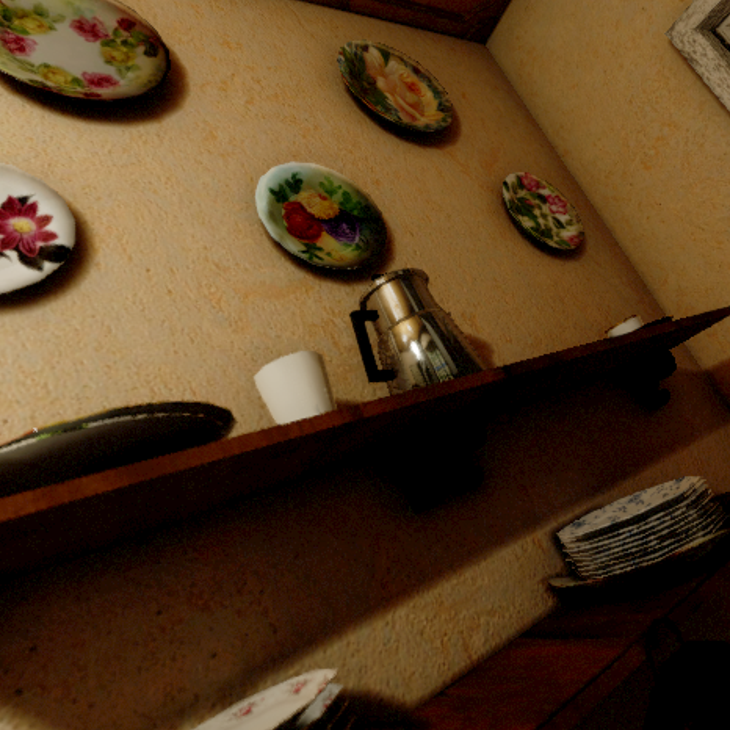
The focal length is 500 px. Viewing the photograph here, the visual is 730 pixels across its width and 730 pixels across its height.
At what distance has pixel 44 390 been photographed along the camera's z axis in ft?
2.47

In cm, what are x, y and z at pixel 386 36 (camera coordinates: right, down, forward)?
(7, -108, 166)

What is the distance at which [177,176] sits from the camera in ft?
3.41

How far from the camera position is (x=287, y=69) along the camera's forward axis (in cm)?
136

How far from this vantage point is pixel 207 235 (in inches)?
39.3

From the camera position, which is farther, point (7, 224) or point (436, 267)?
point (436, 267)

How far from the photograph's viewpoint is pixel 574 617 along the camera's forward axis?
811 millimetres

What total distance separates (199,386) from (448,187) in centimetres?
92

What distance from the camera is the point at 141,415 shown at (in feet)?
1.62

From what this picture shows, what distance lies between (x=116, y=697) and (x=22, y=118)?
3.22ft

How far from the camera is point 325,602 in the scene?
2.49ft

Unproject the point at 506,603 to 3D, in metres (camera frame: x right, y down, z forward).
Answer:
(0.25, 0.42, 0.87)

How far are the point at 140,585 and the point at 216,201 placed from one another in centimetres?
73

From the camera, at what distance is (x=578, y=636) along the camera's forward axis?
72 cm

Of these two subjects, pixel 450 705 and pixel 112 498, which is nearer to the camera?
pixel 112 498

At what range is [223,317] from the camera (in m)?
0.93

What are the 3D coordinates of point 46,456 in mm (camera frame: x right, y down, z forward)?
(-287, 83, 466)

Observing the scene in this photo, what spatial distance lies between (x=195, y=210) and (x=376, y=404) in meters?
0.64

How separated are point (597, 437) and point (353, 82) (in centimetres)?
115

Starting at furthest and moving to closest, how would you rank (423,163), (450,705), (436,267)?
1. (423,163)
2. (436,267)
3. (450,705)

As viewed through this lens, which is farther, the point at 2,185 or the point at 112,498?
the point at 2,185

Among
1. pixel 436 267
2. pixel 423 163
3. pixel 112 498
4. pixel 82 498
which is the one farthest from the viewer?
pixel 423 163

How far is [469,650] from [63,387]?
755 millimetres
